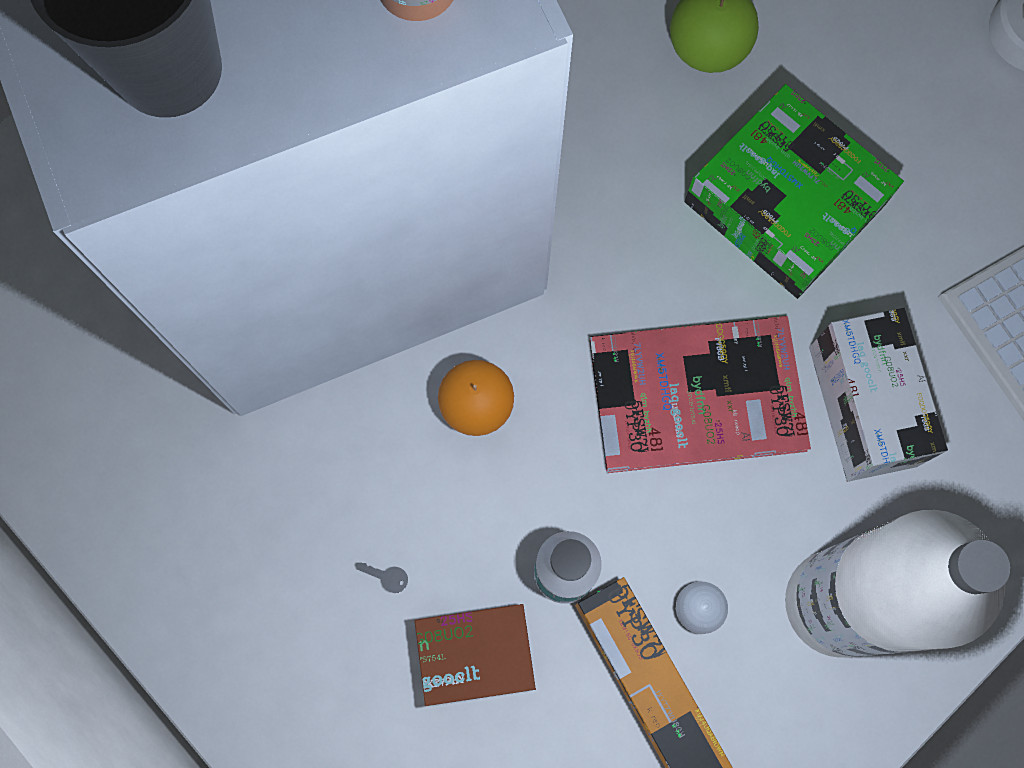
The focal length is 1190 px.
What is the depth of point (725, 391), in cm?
101.9
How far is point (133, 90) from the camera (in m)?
0.59
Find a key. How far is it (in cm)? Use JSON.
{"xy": [387, 576], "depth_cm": 98.8}
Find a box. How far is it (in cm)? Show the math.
Position in the image: (791, 190)
Edge pixels: (732, 138), (851, 240)
Span in the image = sqrt((851 - 732)^2 + (240 - 138)^2) = 157 px
Physical span ≈ 13.4 cm
Distance = focal length * physical span / span in the image = 1190 * 13.4 / 157 = 101.6 cm
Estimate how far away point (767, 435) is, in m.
1.01
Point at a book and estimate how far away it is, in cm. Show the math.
Position in the image: (698, 394)
Edge pixels: (598, 404), (799, 383)
Span in the image = sqrt((799 - 598)^2 + (404 - 383)^2) = 202 px
Physical span ≈ 17.3 cm
Distance = focal length * physical span / span in the image = 1190 * 17.3 / 202 = 101.9 cm
